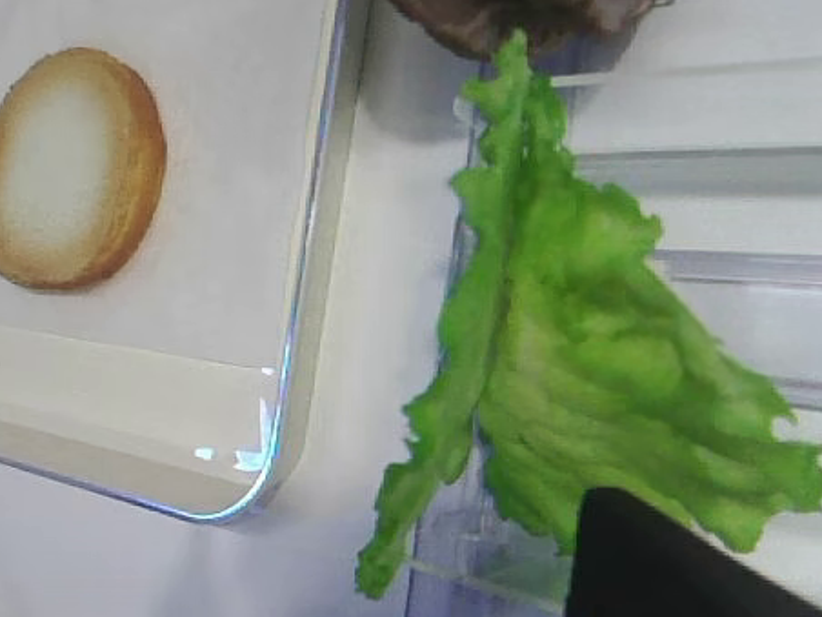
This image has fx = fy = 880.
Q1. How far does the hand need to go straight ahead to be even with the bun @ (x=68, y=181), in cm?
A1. About 23.0 cm.

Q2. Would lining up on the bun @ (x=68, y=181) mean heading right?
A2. No

